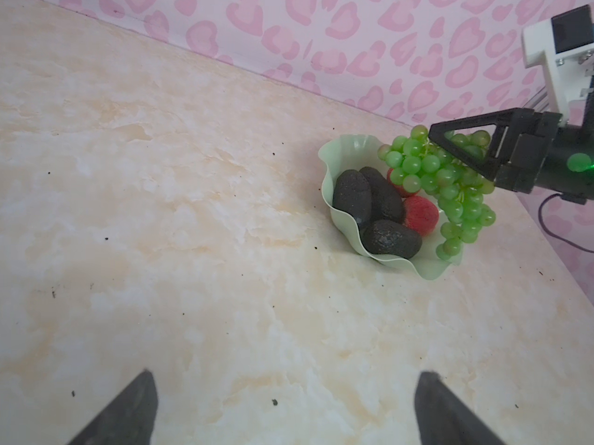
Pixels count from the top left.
- grapes (x, y): x=428, y=168
